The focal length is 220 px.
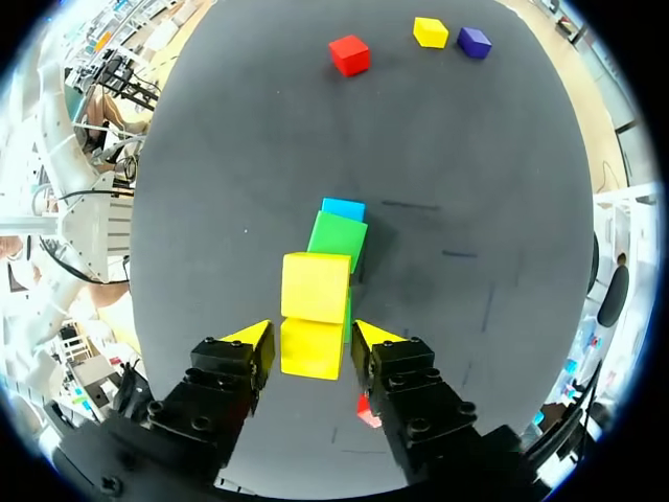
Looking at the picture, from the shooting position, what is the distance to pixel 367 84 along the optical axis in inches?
6.79

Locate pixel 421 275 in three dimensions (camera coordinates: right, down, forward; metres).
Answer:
(0.085, 0.027, 0.171)

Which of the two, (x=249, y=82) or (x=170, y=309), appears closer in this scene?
(x=249, y=82)

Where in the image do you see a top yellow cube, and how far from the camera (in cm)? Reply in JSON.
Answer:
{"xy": [310, 350], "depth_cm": 9.8}

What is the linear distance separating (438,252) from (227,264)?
0.644 feet

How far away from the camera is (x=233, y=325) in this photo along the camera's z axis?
0.208 m

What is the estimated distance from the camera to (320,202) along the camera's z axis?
0.186 metres

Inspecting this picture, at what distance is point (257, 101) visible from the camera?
0.195m

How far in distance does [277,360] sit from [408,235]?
0.173 meters

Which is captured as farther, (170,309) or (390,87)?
(170,309)

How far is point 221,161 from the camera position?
0.205 meters

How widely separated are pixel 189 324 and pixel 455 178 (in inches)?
12.73

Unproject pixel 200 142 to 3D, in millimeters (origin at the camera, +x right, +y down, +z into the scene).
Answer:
(-140, -118, 211)

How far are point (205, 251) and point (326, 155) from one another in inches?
6.13

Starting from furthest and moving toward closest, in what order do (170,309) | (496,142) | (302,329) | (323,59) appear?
(170,309), (323,59), (496,142), (302,329)

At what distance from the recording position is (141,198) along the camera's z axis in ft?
0.772

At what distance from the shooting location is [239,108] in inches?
7.85

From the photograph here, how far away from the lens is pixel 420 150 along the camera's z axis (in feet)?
0.547
